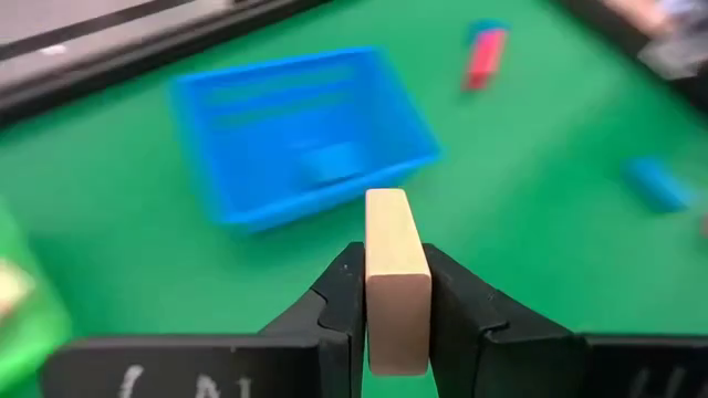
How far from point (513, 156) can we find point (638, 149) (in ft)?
0.524

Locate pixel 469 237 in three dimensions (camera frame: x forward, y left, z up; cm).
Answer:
(29.1, -9.1, -2.8)

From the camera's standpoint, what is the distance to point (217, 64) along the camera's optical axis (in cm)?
31.6

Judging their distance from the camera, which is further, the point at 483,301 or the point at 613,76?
the point at 613,76

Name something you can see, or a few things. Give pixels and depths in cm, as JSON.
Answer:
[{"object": "blue block", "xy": [329, 166], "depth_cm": 28.0}, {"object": "tan wood block", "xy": [395, 271], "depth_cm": 8.1}]

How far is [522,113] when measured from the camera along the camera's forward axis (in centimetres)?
36.9

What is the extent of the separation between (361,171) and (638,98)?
14.59 inches

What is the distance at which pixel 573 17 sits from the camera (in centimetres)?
47.1

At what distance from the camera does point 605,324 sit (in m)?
0.280

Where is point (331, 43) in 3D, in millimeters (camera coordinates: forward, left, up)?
(358, 26, 159)

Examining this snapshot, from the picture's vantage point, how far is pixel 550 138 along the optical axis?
361 mm

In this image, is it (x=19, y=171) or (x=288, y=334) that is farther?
(x=19, y=171)

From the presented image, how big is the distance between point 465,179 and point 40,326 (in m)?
0.306

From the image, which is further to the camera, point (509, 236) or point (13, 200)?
point (509, 236)

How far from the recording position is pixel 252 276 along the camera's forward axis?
0.792ft

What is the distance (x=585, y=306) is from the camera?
284mm

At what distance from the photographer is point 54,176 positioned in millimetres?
243

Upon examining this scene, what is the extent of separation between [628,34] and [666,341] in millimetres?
574
